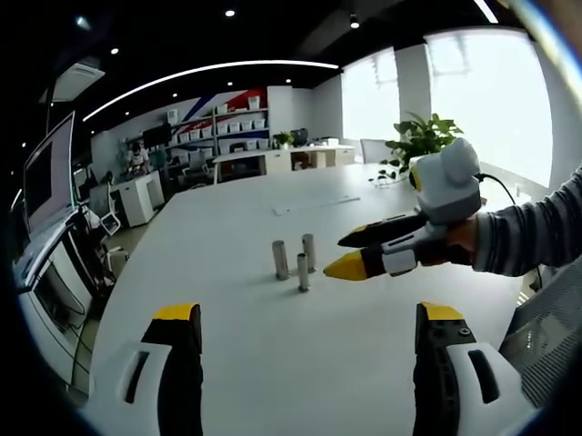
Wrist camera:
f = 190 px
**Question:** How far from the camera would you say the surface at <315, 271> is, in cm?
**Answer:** 31.9 cm from the camera.

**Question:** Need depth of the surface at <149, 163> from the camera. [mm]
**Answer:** 2910 mm, roughly.

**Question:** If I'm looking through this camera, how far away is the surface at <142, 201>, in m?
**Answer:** About 2.299 m.

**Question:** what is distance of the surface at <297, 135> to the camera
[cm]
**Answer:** Looks like 357.7 cm.

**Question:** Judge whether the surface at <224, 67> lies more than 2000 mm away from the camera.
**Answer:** Yes.

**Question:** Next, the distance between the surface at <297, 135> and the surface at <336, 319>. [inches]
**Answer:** The distance is about 150.7 in.

